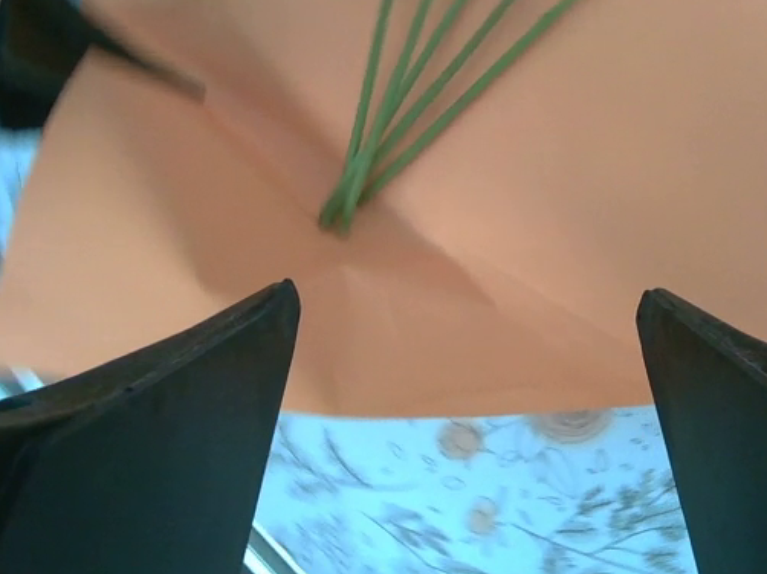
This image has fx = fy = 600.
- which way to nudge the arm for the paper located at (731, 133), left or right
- Right.
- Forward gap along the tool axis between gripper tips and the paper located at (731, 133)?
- 5.4 in.
